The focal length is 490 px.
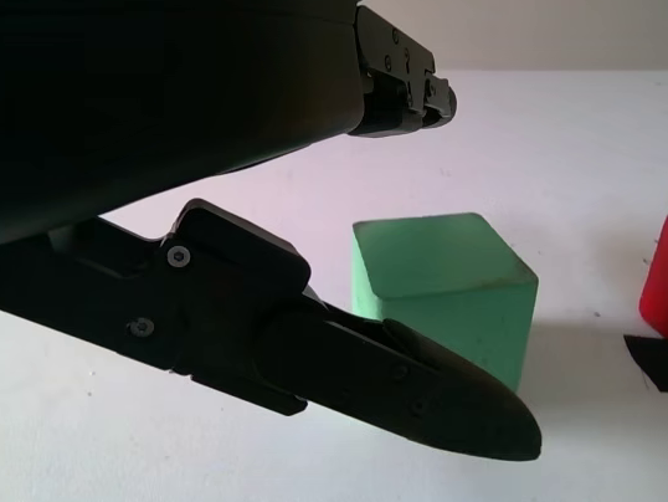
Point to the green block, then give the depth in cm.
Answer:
(447, 288), 13.6 cm

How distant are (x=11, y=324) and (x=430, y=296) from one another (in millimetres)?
179

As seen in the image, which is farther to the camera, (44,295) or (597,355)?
(597,355)

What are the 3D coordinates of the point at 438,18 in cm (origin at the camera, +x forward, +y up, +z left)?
(53.0, 25.8, -11.6)

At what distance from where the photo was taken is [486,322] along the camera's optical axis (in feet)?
0.462

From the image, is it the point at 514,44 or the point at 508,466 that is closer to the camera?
the point at 508,466

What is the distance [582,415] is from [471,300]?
6.1cm

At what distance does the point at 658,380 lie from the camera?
0.169 metres

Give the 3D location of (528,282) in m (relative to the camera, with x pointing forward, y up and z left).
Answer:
(0.137, -0.009, -0.054)

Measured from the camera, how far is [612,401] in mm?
163

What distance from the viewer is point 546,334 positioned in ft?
0.620

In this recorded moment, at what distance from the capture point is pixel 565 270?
0.727ft

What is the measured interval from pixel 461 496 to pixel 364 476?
0.027m

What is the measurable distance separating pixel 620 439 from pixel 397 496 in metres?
0.071

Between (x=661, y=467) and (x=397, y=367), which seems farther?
(x=661, y=467)

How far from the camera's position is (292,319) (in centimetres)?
8.7

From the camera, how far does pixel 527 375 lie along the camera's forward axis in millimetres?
172

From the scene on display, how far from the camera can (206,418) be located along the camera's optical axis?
0.162 metres
